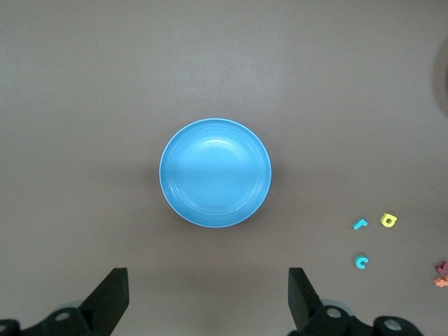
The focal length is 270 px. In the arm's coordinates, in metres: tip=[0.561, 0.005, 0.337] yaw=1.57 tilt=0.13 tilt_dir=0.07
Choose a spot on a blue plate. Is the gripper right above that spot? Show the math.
Blue plate: at (215, 169)
Going straight down, the gripper lands at: (218, 164)
Offset right in the image ~ -0.006 m
Offset up in the image ~ -0.010 m
Image right, in the arm's axes = (cos(yaw), sin(yaw)) = (cos(1.57), sin(1.57)) = (0.001, 1.000)
Image up, in the arm's axes = (-sin(yaw), cos(yaw)) = (-1.000, 0.001)
Move = offset right * image right + offset up * image up = -0.006 * (0.001, 1.000) + (-0.010) * (-1.000, 0.001) = (0.010, -0.006) m
New position = tip + move = (0.561, 0.005) + (0.010, -0.006) = (0.571, -0.001) m
Length of the move = sqrt(0.010**2 + (-0.006)**2) = 0.012 m
Lined up (within 0.02 m)? 0.012 < 0.02, so yes
